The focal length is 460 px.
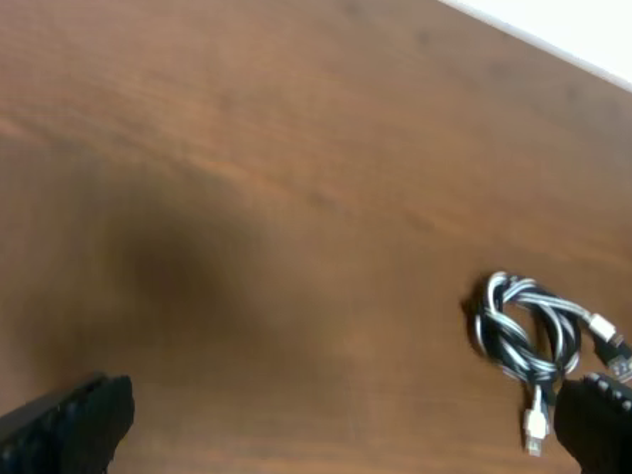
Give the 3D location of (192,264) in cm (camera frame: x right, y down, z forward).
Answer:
(-7.2, 1.6, 27.5)

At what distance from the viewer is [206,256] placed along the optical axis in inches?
11.07

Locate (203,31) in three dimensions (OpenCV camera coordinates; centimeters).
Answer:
(-8.7, -16.0, 36.3)

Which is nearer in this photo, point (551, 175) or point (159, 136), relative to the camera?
point (159, 136)

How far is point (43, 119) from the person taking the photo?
0.914 feet

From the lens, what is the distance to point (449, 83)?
1.555 feet

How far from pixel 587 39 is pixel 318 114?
471mm

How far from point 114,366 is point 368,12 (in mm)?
410

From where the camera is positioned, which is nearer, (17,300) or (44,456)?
(44,456)

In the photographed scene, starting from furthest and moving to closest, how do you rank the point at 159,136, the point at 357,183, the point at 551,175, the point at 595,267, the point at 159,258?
1. the point at 551,175
2. the point at 595,267
3. the point at 357,183
4. the point at 159,136
5. the point at 159,258

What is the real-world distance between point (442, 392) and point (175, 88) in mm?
278

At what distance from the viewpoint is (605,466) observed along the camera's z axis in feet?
0.238

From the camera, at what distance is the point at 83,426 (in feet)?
0.259

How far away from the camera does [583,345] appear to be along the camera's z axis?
14.87 inches

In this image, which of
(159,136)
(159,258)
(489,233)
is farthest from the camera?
(489,233)

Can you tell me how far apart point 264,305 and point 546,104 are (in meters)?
0.453

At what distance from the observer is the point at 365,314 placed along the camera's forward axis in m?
0.307

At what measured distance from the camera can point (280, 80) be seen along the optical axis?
1.226ft

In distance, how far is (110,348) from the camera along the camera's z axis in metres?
0.239

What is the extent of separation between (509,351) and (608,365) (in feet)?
0.305

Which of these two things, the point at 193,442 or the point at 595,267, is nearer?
the point at 193,442

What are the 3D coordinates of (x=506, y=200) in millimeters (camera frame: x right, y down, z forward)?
(179, -34, 423)

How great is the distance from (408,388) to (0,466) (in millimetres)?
262
